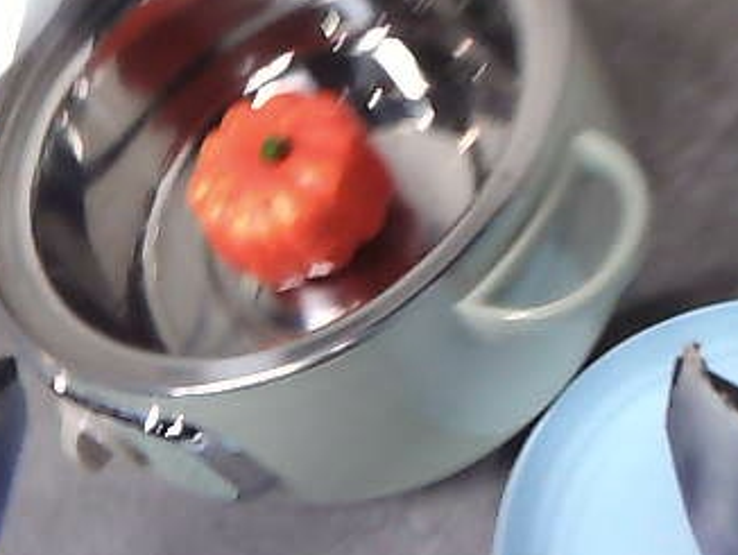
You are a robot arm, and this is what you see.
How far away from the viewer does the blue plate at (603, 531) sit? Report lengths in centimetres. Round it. 37 cm
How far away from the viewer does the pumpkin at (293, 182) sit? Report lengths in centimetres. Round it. 39 cm
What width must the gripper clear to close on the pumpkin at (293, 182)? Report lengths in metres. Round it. 0.07 m
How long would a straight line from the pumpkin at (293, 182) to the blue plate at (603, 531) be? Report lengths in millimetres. 171 mm
